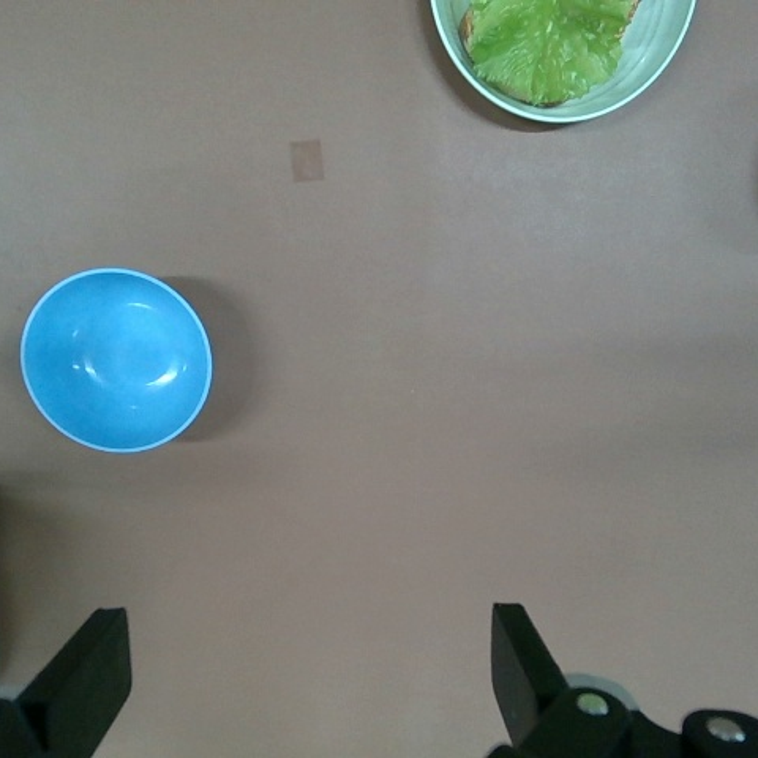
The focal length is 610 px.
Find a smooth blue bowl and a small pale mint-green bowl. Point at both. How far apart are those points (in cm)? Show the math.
Smooth blue bowl: at (117, 362), depth: about 48.3 cm
Small pale mint-green bowl: at (654, 35), depth: about 45.5 cm
Difference in the image plane: about 47.9 cm
Depth difference = 48.3 - 45.5 = 2.8 cm
Straight-line distance = sqrt(difference in the image plane^2 + depth difference^2) = sqrt(47.9^2 + 2.8^2) = 48.0 cm
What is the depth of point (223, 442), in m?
0.513
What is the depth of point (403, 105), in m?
0.466
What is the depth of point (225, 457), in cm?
51.5
